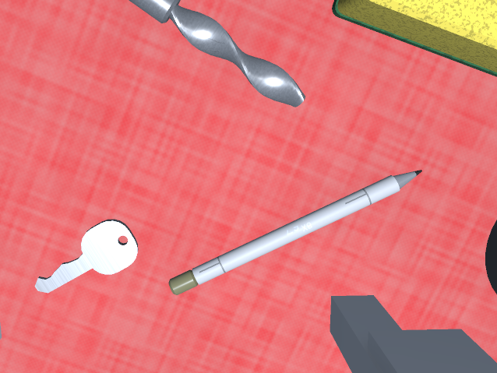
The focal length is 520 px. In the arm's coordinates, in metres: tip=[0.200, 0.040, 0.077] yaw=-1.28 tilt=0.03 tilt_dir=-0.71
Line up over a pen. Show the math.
Pen: pixel (290, 232)
Where the gripper would land: (168, 262)
Offset right in the picture ~ 0.048 m
Offset up in the picture ~ 0.014 m
Picture right, in the arm's axes = (cos(yaw), sin(yaw)) = (cos(-1.28), sin(-1.28)) = (0.287, -0.958)
Picture up, in the arm's axes = (-sin(yaw), cos(yaw)) = (0.958, 0.287)
Move = offset right * picture right + offset up * picture up = 0.048 * (0.287, -0.958) + 0.014 * (0.958, 0.287) = (0.027, -0.042) m
Target = tip + move = (0.200, 0.040) + (0.027, -0.042) = (0.227, -0.002) m
Length of the move = sqrt(0.027**2 + (-0.042)**2) = 0.050 m
Lined up before the move (within 0.02 m)? 0.050 >= 0.02, so no
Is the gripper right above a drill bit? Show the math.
Drill bit: pixel (225, 48)
Where the gripper would land: (168, 262)
Offset right in the picture ~ 0.022 m
Offset up in the picture ~ 0.084 m
Picture right, in the arm's axes = (cos(yaw), sin(yaw)) = (cos(-1.28), sin(-1.28)) = (0.287, -0.958)
Picture up, in the arm's axes = (-sin(yaw), cos(yaw)) = (0.958, 0.287)
Move = offset right * picture right + offset up * picture up = 0.022 * (0.287, -0.958) + 0.084 * (0.958, 0.287) = (0.087, 0.003) m
Target = tip + move = (0.200, 0.040) + (0.087, 0.003) = (0.287, 0.043) m
Length of the move = sqrt(0.087**2 + 0.003**2) = 0.087 m
Lined up (within 0.02 m)? 0.087 >= 0.02, so no
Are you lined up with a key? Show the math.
Key: pixel (96, 255)
Where the gripper would land: (168, 262)
Offset right in the picture ~ -0.029 m
Offset up in the picture ~ 0.005 m
Picture right, in the arm's axes = (cos(yaw), sin(yaw)) = (cos(-1.28), sin(-1.28)) = (0.287, -0.958)
Picture up, in the arm's axes = (-sin(yaw), cos(yaw)) = (0.958, 0.287)
Move = offset right * picture right + offset up * picture up = -0.029 * (0.287, -0.958) + 0.005 * (0.958, 0.287) = (-0.004, 0.029) m
Target = tip + move = (0.200, 0.040) + (-0.004, 0.029) = (0.196, 0.069) m
Length of the move = sqrt((-0.004)**2 + 0.029**2) = 0.029 m
Lined up (within 0.02 m)? 0.029 >= 0.02, so no
